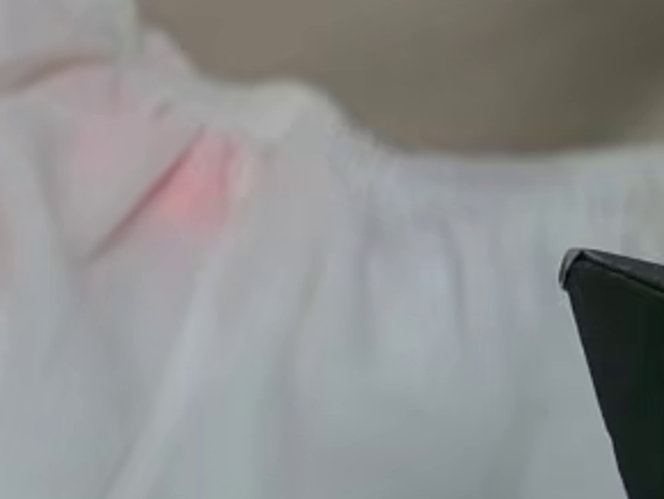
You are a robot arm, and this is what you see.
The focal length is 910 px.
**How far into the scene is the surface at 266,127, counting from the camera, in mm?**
~291 mm

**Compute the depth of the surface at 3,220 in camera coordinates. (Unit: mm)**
~244 mm

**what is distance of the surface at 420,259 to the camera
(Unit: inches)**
~10.1 in

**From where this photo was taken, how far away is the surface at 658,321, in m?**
~0.093 m

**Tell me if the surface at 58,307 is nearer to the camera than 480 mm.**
yep

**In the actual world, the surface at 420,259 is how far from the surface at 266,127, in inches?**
~2.8 in

